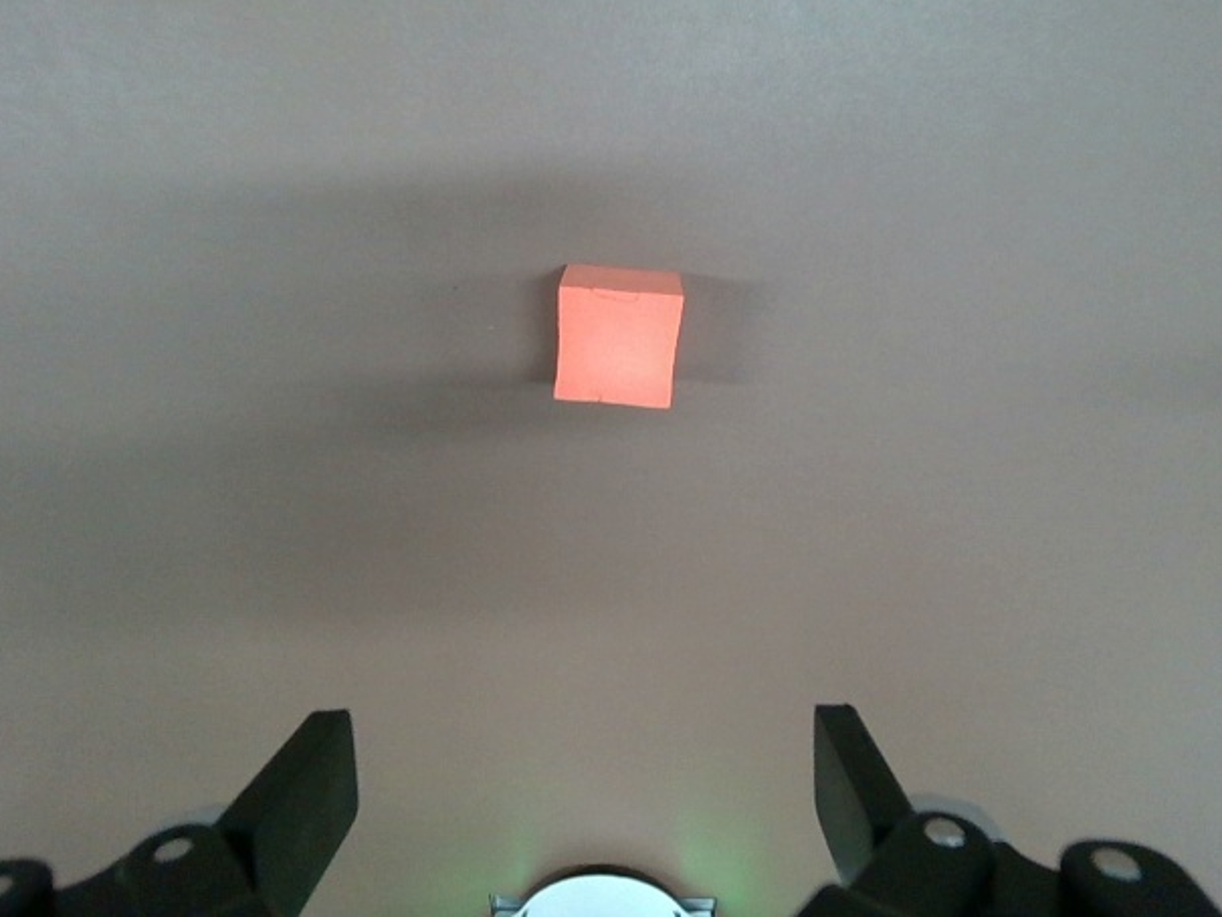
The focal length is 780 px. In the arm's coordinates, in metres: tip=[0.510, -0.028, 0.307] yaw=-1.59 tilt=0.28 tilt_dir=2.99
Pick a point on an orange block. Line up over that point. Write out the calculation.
Orange block: at (621, 312)
Going straight down, the gripper lands at: (629, 361)
Error right in the image: about -0.004 m
Error up in the image: about 0.025 m
Image right, in the arm's axes = (cos(yaw), sin(yaw)) = (cos(-1.59), sin(-1.59)) = (-0.019, -1.000)
Image up, in the arm's axes = (-sin(yaw), cos(yaw)) = (1.000, -0.019)
Move = error right * image right + error up * image up = -0.004 * (-0.019, -1.000) + 0.025 * (1.000, -0.019) = (0.025, 0.004) m
Target = tip + move = (0.510, -0.028) + (0.025, 0.004) = (0.535, -0.024) m
Length of the move = sqrt(0.025^2 + 0.004^2) = 0.025 m
Lined up to begin with (within 0.02 m)? 0.025 >= 0.02, so no
